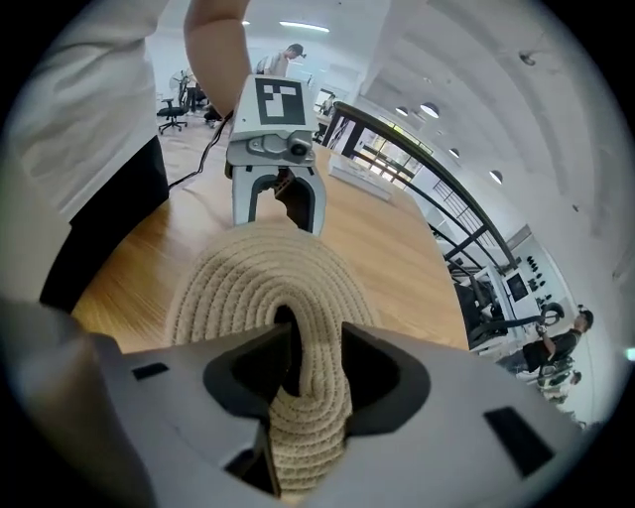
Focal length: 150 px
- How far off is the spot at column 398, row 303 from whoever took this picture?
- Approximately 0.266 m.
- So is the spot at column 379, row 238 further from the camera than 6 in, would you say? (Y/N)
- Y.
